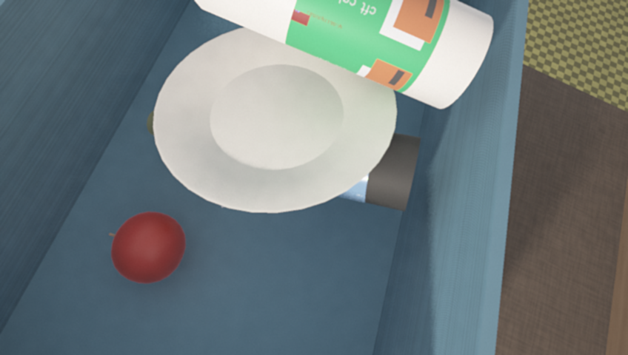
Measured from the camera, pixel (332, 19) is 12 inches away.
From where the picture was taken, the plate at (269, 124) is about 14 inches away.
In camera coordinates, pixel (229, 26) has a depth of 22 inches.
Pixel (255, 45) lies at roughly 16 inches from the camera.
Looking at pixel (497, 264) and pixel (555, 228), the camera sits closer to pixel (497, 264).
